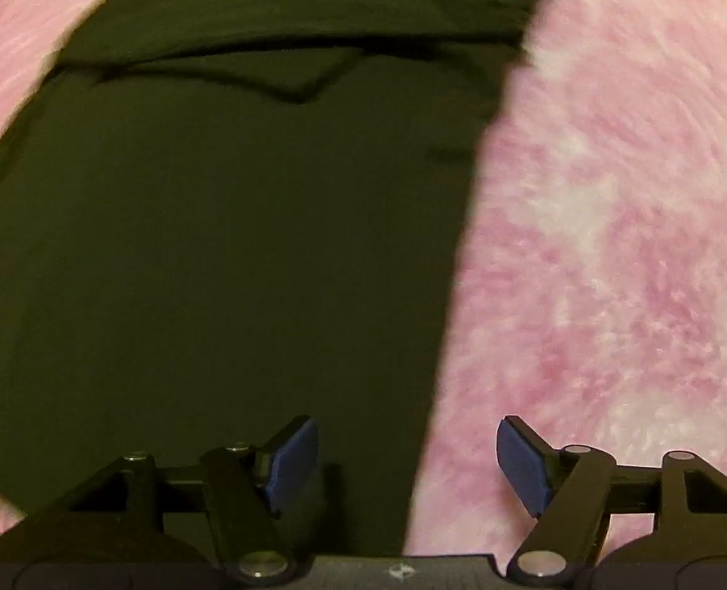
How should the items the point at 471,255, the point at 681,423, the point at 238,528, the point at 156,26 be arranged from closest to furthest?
the point at 238,528, the point at 681,423, the point at 471,255, the point at 156,26

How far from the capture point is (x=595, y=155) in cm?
21.6

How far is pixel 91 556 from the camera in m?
0.051

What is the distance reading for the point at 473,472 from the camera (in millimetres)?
164

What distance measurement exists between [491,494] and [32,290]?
0.286 metres

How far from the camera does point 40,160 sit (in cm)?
30.7

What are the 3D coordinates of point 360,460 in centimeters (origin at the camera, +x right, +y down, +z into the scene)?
(-0.2, 6.4, 17.5)

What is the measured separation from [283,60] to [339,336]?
0.676 ft

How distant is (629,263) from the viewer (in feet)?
0.619

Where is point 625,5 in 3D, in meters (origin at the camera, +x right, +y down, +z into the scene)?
(0.202, -0.234, 0.280)

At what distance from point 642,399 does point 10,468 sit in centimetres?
31.5

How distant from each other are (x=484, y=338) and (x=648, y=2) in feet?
1.086

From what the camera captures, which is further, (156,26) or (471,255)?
(156,26)

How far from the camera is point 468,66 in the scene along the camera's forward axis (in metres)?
0.259

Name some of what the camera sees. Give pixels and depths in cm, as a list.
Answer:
- shirt (231, 245): 23.2 cm

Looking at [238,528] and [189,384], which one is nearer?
[238,528]

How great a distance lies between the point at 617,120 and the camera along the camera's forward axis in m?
0.226

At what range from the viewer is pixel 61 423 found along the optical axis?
0.668ft
